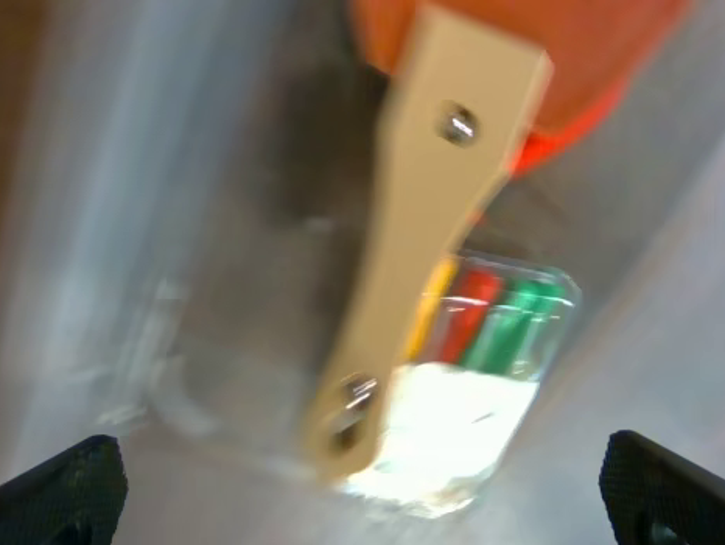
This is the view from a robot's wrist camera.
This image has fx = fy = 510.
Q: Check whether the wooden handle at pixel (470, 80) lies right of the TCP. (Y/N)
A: Y.
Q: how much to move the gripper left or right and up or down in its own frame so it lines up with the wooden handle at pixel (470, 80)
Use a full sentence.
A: Aligning the claw with the wooden handle at pixel (470, 80) in the gripper frame takes 2.6 cm right and 6.2 cm up.
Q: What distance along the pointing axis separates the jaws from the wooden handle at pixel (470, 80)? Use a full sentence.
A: Projected onto the approach axis, the distance from the fingertips to the wooden handle at pixel (470, 80) comes to 5.9 cm.
